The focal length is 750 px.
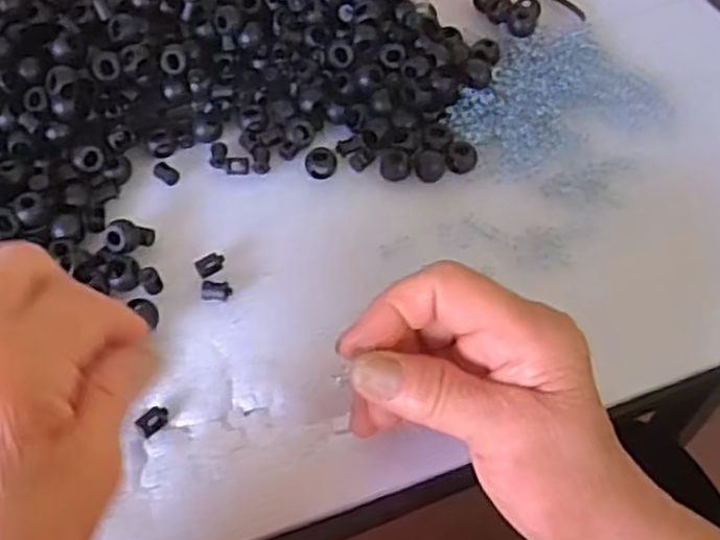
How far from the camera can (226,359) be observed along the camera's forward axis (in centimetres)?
35.7

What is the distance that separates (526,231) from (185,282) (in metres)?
0.174

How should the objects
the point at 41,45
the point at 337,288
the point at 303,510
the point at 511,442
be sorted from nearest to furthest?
the point at 511,442
the point at 303,510
the point at 337,288
the point at 41,45

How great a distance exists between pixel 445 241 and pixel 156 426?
0.538 ft

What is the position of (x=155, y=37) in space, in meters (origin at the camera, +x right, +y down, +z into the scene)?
(-0.118, -0.134, 0.423)

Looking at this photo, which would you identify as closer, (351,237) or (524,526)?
(524,526)

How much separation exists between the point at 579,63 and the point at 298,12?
169mm

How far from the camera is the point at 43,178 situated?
1.280 feet

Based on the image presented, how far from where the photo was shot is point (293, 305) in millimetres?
368

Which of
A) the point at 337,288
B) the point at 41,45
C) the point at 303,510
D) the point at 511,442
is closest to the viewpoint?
the point at 511,442

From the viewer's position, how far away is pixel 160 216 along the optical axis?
1.318 feet

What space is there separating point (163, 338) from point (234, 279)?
1.76 inches

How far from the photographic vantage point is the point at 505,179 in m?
0.400

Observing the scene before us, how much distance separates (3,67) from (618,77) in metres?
0.345

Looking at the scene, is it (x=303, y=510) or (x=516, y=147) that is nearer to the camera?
(x=303, y=510)

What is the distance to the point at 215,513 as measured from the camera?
0.320 meters

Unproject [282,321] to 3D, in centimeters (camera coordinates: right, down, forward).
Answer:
(-3.7, 2.4, 36.4)

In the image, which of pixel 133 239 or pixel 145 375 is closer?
pixel 145 375

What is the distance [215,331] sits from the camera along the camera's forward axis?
364 millimetres

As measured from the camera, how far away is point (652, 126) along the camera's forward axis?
415 mm

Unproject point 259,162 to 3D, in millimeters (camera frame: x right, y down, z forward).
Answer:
(-56, -60, 415)

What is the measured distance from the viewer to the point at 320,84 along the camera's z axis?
0.435 metres

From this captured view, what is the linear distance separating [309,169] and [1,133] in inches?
6.64
